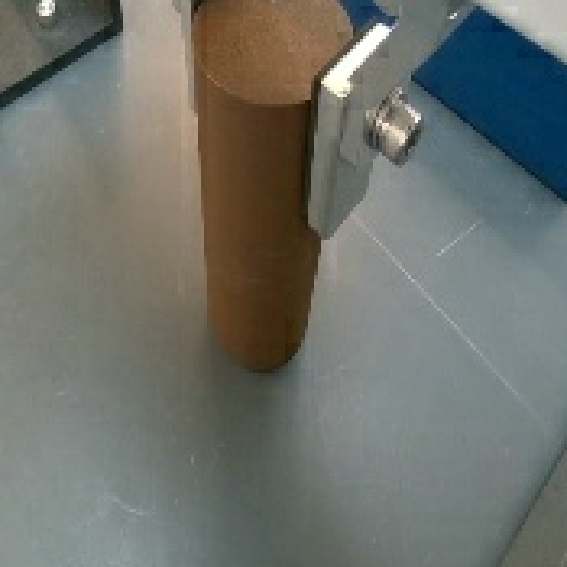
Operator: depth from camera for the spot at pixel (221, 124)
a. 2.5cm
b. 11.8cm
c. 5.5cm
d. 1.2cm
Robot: b.
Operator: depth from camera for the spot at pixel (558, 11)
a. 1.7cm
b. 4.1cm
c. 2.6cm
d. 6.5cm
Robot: d.
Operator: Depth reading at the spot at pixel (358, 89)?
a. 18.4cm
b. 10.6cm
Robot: b.
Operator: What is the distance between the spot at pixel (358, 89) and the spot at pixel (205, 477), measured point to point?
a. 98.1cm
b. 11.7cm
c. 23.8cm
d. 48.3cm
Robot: b.
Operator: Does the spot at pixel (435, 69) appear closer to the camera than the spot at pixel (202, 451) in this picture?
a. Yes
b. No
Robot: b.
